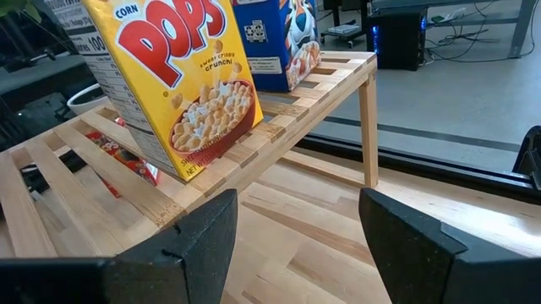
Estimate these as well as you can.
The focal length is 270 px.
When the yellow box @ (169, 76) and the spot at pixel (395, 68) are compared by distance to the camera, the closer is the yellow box @ (169, 76).
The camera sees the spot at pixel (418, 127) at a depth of 171.7 cm.
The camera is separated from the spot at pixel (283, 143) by 18.9 cm.
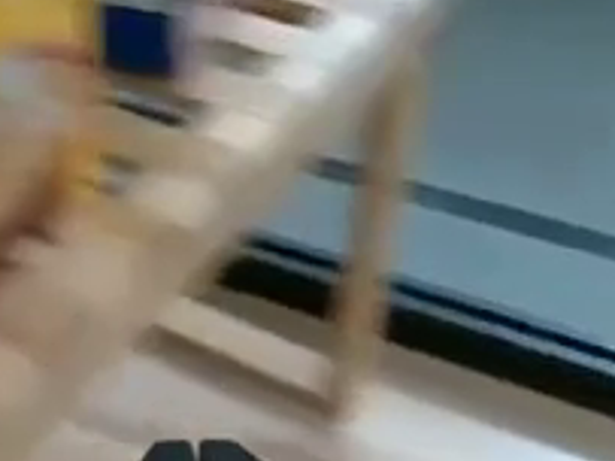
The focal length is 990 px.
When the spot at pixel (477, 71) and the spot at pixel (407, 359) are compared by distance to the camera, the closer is the spot at pixel (407, 359).
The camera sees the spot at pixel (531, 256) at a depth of 181.9 cm.
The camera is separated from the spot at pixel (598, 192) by 199.6 cm.
